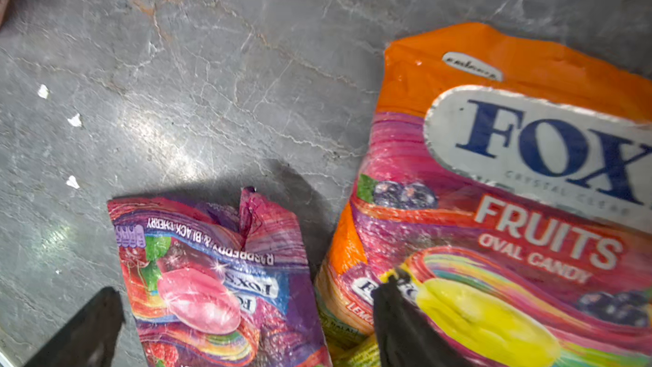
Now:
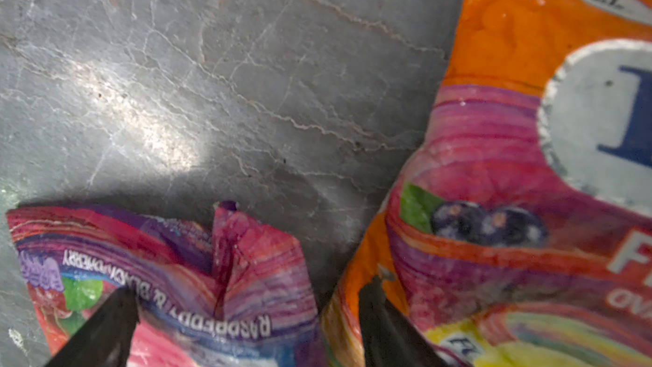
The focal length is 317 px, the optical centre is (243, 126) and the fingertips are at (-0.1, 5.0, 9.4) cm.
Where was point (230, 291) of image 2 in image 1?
[249, 237]
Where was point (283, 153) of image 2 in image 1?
[287, 160]
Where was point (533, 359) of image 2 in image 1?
[448, 291]
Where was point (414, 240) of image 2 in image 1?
[364, 209]
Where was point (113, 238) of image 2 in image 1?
[178, 211]
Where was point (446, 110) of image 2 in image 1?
[376, 126]
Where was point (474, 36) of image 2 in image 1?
[388, 84]
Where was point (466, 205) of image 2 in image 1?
[390, 183]
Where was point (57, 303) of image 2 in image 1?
[140, 256]
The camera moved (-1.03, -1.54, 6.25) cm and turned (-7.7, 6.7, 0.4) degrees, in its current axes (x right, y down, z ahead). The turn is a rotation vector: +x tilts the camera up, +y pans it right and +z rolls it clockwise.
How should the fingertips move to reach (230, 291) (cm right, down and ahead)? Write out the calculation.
Same point in image 1: (249, 237)
Lens distortion: small
With the camera's turn undone = (249, 237) rotated by (7.7, -6.7, -0.4) degrees = (213, 191)
Disparity in y = 191 - 291 = -100 px
Pixels from centre = 191 - 126 = 65 px
Depth = (focal length * move down - pixels from centre * move ahead) / disparity = (317 * (-1.54) - 65 * 6.25) / (-100) = (-488.18 - 406.25) / (-100) = -894.43 / (-100) = 8.9 cm
Right of the camera: about -0.4 cm
Down from the camera: about 4.4 cm
Offset = (right, down, depth) - fingertips = (-0.4, 4.4, 8.9) - (-0.1, 5.0, 9.4) = (-0.3, -0.6, -0.5) cm
Would the fingertips close on that exact spot? yes
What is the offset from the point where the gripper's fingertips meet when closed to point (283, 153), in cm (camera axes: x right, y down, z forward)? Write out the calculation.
Same point in image 1: (287, 160)
Lens distortion: small
With the camera's turn undone = (287, 160) rotated by (7.7, -6.7, -0.4) degrees = (250, 117)
Disparity in y = 117 - 153 = -36 px
Pixels from centre = 117 - 126 = -9 px
Depth = (focal length * move down - pixels from centre * move ahead) / disparity = (317 * (-1.54) - (-9) * 6.25) / (-36) = (-488.18 - (-56.25)) / (-36) = -431.93 / (-36) = 12.0 cm
Right of the camera = (x - centre x) * depth / focal length = (283 - 243) * 12.0 / 317 = 1.5 cm
Down from the camera = (y - centre y) * depth / focal length = (153 - 126) * 12.0 / 317 = 1.0 cm
Offset = (right, down, depth) - fingertips = (1.5, 1.0, 12.0) - (-0.1, 5.0, 9.4) = (1.6, -4.0, 2.6) cm
Would the fingertips close on that exact spot? no
